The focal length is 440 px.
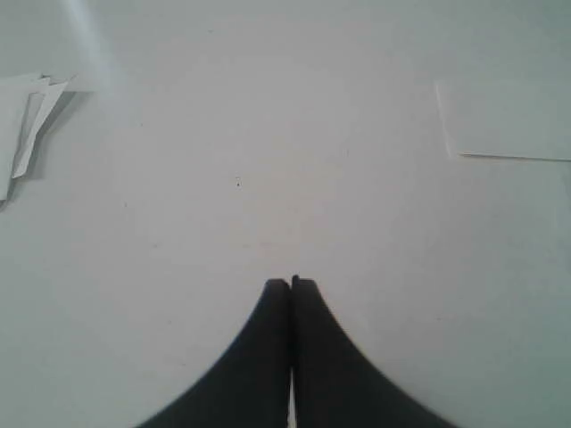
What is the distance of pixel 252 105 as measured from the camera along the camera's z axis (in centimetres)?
38.9

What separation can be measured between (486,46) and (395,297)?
1.032 feet

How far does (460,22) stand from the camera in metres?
0.482

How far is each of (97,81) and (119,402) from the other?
1.048ft

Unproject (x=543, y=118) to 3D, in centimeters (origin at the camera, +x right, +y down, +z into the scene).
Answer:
(20.5, -6.0, 35.0)

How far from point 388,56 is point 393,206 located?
207mm

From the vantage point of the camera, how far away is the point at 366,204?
0.297 m

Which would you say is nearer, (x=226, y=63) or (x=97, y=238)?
(x=97, y=238)

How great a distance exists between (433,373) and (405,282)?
52 mm

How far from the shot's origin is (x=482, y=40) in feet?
1.479

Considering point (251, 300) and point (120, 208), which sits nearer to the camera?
point (251, 300)

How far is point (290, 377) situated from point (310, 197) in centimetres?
21.5

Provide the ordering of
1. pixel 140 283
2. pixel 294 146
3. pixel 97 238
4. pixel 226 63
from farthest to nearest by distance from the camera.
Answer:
pixel 226 63 > pixel 294 146 > pixel 97 238 > pixel 140 283

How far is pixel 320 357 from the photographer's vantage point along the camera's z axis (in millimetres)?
79

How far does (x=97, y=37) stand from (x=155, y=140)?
221 millimetres

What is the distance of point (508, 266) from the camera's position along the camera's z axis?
256mm

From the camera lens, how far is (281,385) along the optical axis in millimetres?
70

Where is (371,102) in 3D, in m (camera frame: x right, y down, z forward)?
(0.076, -0.079, 0.381)

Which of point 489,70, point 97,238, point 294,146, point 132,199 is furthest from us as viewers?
point 489,70

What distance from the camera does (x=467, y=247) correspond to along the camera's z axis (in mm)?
267

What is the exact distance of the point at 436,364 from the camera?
0.718 feet

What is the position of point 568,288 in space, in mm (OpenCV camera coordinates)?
(156, 52, 243)
